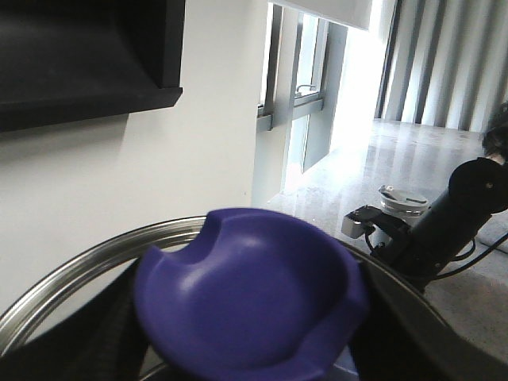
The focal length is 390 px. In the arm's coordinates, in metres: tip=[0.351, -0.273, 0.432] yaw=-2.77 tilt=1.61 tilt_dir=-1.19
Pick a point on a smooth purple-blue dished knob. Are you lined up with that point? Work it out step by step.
Smooth purple-blue dished knob: at (262, 301)
Going straight down, the gripper lands at: (253, 285)
Gap right in the image ≈ 0.002 m
Gap up in the image ≈ -0.018 m
Image right, in the arm's axes = (cos(yaw), sin(yaw)) = (cos(-2.77), sin(-2.77)) = (-0.932, -0.363)
Image up, in the arm's axes = (-sin(yaw), cos(yaw)) = (0.363, -0.932)
Move = gap right × image right + gap up × image up = 0.002 × (-0.932, -0.363) + (-0.018) × (0.363, -0.932) = (-0.008, 0.016) m
Goal = tip + move = (0.351, -0.273) + (-0.008, 0.016) = (0.343, -0.257) m
Distance to move = √((-0.008)² + 0.016²) = 0.018 m
Lined up (within 0.02 m)? 0.018 < 0.02, so yes
